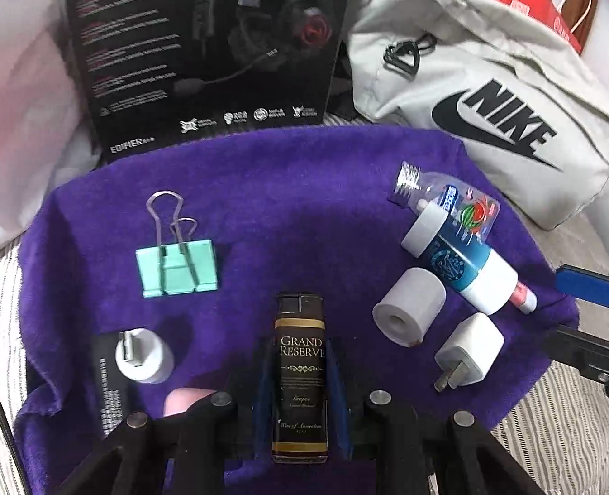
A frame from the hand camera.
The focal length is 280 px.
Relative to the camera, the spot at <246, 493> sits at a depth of 0.083 m.
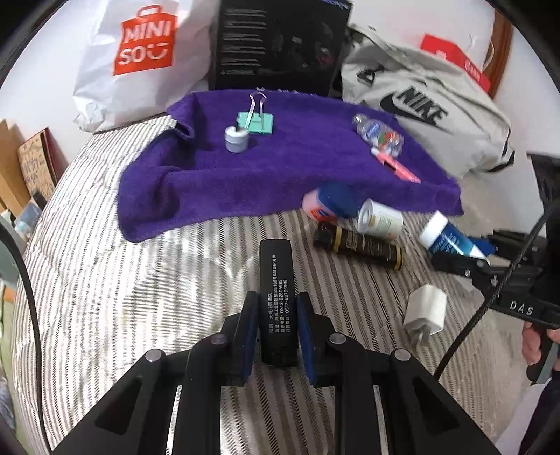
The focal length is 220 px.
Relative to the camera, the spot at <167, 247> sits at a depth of 0.144 m.
